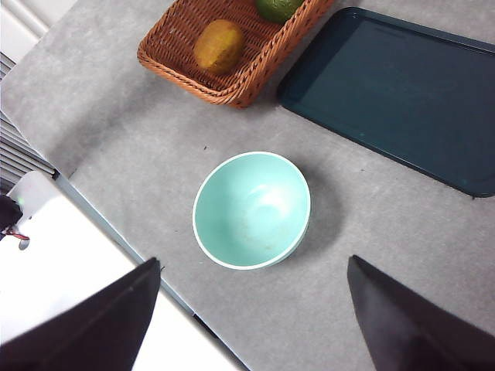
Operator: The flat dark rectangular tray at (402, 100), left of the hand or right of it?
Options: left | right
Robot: right
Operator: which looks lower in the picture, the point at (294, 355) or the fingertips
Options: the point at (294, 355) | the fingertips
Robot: the point at (294, 355)
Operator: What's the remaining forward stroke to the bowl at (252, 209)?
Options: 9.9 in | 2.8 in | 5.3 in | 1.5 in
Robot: 9.9 in
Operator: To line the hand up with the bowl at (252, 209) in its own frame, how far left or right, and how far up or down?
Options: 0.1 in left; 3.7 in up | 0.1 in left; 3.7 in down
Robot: 0.1 in left; 3.7 in down
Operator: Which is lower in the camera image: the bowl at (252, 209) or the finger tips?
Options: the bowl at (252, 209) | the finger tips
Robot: the finger tips
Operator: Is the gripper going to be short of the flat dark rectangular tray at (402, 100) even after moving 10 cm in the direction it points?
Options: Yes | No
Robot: Yes
